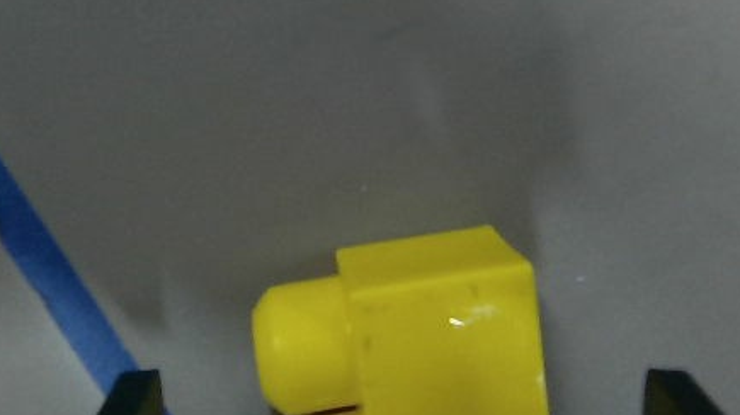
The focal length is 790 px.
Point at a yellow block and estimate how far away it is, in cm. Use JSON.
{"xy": [419, 337], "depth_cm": 15.8}
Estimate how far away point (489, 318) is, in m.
0.158
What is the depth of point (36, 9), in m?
0.172
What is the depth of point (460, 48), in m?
0.183
